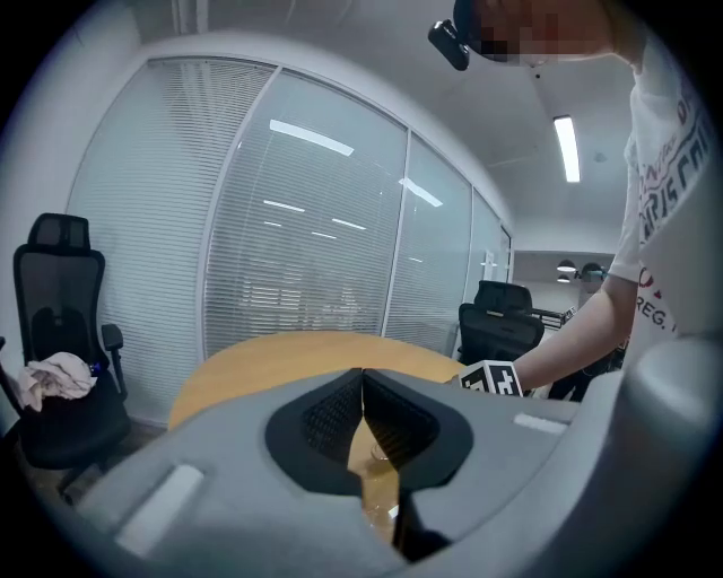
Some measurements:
point (400, 208) range from camera - 119.3 cm.
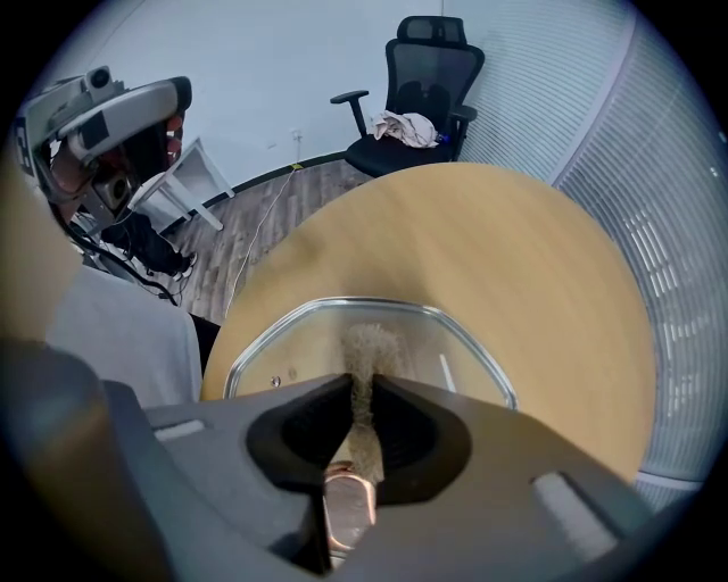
point (242, 150) range from camera - 116.2 cm.
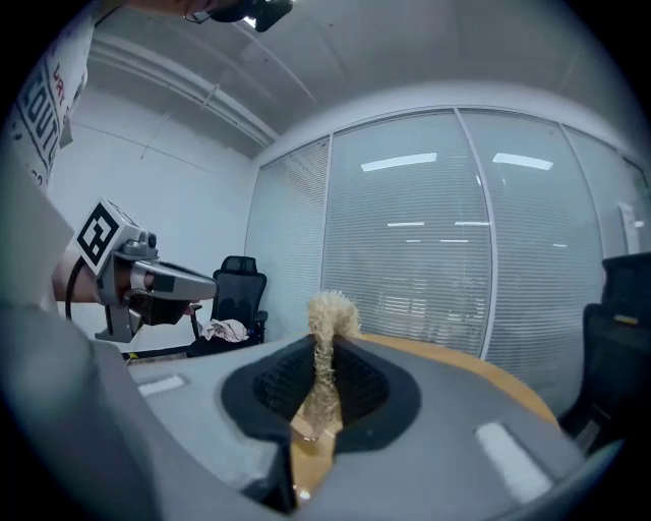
point (449, 346) range from camera - 67.5 cm.
